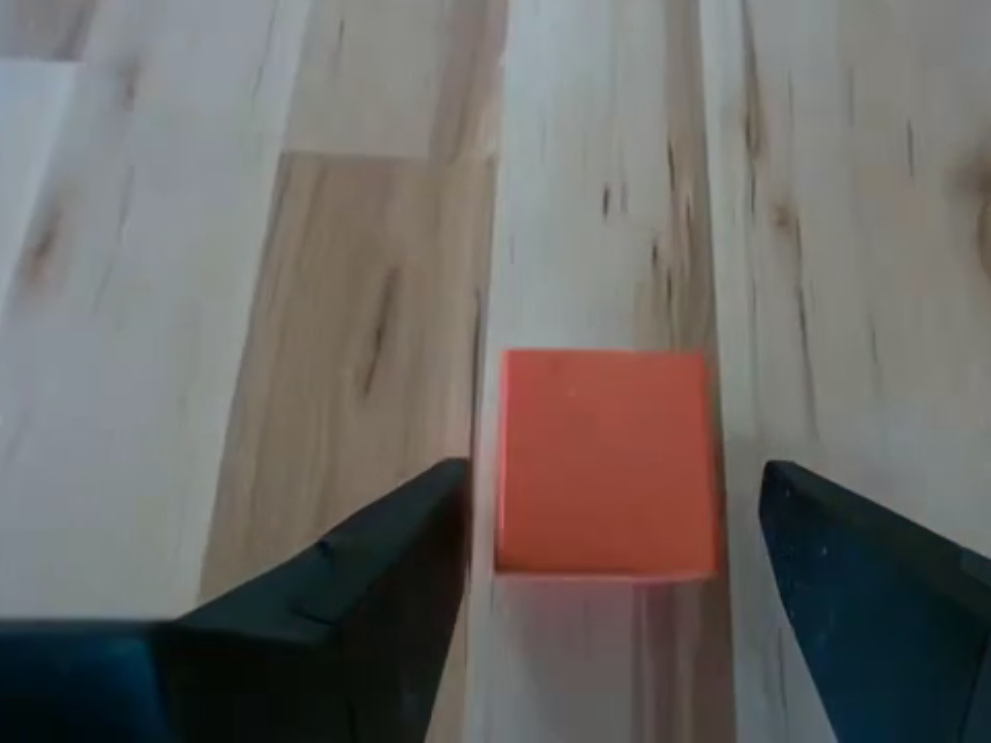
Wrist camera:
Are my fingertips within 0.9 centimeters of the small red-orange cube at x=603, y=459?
no
